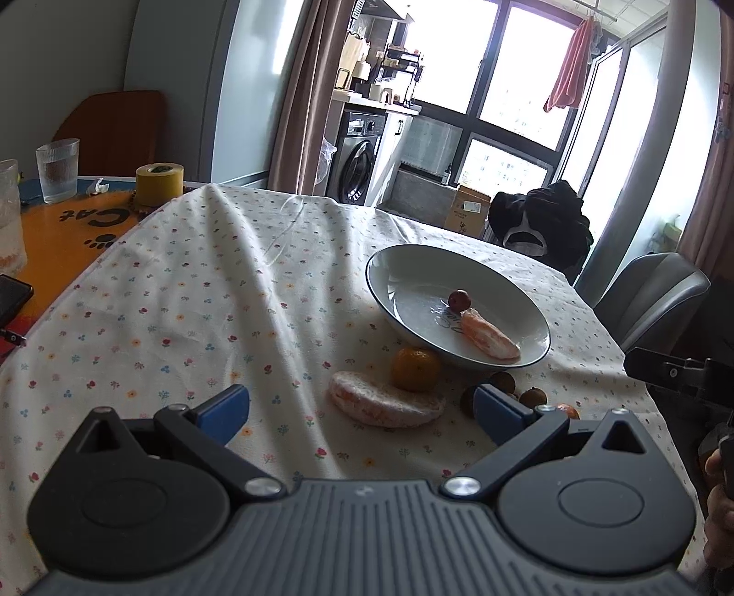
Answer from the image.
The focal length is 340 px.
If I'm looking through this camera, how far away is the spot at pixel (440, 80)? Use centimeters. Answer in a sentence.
The spot at pixel (440, 80) appears at a camera distance of 236.8 cm.
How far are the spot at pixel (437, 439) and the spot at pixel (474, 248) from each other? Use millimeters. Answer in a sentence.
The distance separating the spot at pixel (437, 439) and the spot at pixel (474, 248) is roughly 416 mm.
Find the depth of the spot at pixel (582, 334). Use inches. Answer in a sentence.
From the viewpoint of this photo, the spot at pixel (582, 334) is 16.4 in away.
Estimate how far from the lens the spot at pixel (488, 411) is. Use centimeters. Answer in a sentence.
From the lens, the spot at pixel (488, 411) is about 11.7 cm away.
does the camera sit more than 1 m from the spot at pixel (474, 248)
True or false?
false
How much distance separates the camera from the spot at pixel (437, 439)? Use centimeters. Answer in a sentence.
From where the picture was taken, the spot at pixel (437, 439) is about 23.0 cm away.
